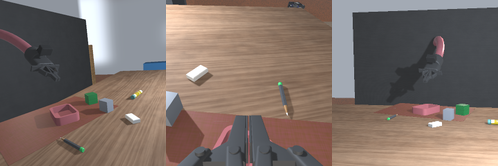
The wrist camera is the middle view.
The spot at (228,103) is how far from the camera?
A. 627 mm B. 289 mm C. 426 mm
B
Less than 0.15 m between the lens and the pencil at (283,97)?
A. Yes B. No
B
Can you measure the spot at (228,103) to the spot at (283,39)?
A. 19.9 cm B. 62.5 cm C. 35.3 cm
C
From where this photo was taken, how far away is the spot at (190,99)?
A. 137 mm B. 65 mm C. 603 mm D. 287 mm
D
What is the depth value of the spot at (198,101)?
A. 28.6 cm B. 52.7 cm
A
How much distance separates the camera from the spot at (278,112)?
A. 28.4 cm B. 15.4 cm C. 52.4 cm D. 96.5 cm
A
